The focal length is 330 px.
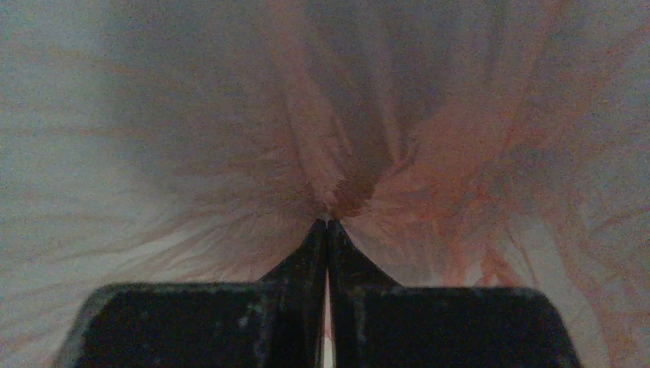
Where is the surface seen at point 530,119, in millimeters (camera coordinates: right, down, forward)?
(76, -24, 123)

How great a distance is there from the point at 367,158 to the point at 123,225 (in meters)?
0.123

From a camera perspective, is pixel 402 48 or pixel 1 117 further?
pixel 1 117

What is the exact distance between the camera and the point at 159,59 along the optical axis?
0.375 feet

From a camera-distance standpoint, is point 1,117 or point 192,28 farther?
point 1,117

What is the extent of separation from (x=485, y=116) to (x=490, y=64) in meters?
0.019

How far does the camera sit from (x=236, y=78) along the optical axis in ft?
0.387

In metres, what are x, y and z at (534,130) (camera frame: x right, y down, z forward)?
(0.079, -0.021, 0.126)

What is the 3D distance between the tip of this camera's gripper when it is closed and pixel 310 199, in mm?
12

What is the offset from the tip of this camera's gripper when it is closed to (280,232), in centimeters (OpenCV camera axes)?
(-2.1, 0.6, 0.8)

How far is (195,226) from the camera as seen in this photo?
0.158 meters

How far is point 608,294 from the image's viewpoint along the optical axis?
14.7cm

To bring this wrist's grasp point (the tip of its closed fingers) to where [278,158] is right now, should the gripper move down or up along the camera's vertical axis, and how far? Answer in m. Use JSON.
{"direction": "up", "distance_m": 0.028}

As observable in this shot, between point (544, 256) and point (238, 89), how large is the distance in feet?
0.498

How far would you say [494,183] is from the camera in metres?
0.142

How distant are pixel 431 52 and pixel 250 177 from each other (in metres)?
0.087

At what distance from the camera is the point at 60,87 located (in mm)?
122

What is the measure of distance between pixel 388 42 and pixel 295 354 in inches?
3.79

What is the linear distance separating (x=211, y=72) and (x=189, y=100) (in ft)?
0.049

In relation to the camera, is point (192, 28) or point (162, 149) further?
point (162, 149)

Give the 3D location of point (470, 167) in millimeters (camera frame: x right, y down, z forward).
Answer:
(58, -7, 135)

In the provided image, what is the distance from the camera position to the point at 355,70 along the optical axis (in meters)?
0.113

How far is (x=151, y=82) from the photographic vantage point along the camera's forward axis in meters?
0.120

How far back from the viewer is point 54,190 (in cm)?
15.2

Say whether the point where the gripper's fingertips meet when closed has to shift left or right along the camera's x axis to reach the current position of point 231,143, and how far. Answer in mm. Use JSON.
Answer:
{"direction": "left", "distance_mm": 38}
